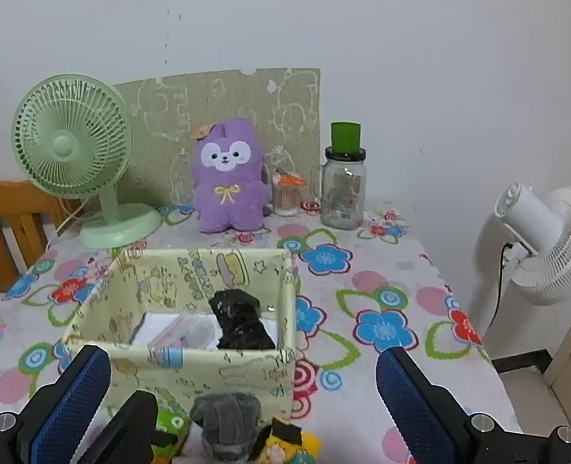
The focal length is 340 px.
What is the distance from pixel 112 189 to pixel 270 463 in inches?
21.85

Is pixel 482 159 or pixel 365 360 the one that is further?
pixel 482 159

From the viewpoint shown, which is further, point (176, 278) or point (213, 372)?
point (176, 278)

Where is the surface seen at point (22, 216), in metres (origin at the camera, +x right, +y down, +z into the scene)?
(-0.657, -0.051, 0.681)

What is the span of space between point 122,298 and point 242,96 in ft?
1.524

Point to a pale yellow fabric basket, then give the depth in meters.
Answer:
(200, 367), 0.237 meters

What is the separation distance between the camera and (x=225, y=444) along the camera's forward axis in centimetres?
22.8

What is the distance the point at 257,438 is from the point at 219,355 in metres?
0.078

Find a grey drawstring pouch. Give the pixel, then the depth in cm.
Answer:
(225, 421), 22.8 cm

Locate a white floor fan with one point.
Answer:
(552, 245)

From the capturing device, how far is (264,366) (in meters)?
0.235

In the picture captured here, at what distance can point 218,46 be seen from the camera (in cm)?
59.0

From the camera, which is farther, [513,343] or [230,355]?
[513,343]

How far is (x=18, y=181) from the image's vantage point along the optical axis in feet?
2.164

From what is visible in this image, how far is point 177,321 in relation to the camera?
1.154 feet

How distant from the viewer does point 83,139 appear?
438 mm

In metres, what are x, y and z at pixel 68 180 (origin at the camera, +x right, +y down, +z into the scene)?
(-0.343, -0.089, 0.466)

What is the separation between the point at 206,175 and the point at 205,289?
281mm

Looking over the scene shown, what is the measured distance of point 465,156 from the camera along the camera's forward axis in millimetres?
709

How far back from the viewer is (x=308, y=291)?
1.507 ft
